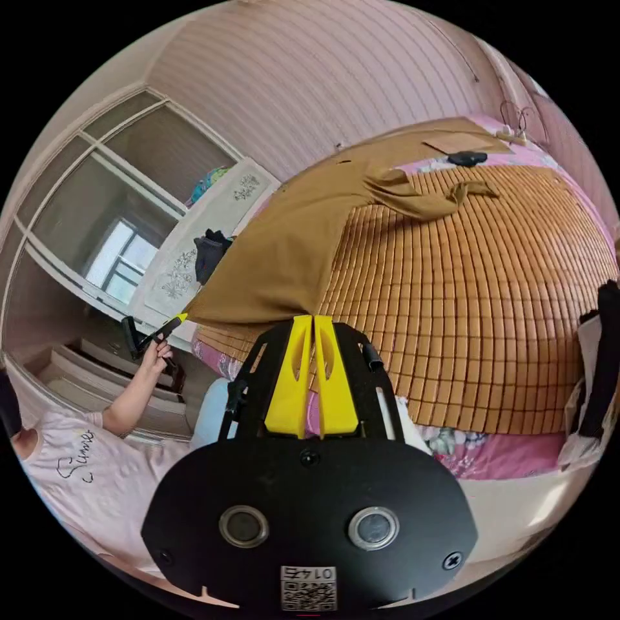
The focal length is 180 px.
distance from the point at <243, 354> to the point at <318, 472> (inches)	27.4
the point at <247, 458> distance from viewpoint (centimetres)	4.3
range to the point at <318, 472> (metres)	0.040
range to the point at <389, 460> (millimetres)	41
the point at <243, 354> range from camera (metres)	0.675
